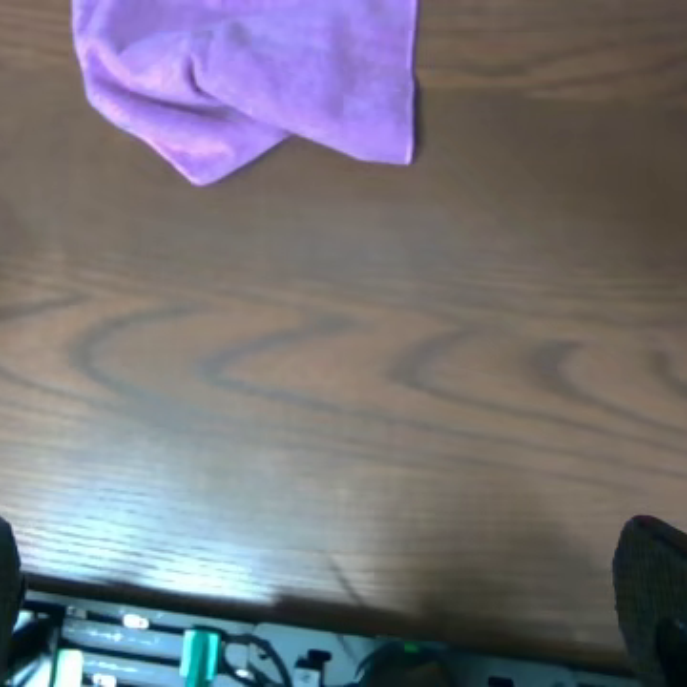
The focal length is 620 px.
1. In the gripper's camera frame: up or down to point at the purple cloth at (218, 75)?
up
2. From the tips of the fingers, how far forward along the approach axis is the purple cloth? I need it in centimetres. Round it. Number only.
39
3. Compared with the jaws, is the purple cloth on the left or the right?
left
